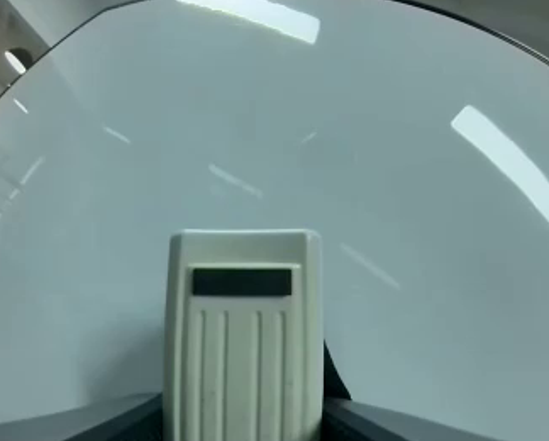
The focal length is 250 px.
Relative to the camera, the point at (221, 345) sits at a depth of 0.079 m.
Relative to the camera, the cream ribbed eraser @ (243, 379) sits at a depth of 0.074 m.
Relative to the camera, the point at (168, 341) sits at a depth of 0.079 m.
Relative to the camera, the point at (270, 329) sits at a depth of 0.082 m.
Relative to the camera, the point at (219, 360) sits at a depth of 0.077 m.
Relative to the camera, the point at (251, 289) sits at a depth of 0.087 m.
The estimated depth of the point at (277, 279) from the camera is 0.089 m.
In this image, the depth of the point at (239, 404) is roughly 0.071 m.
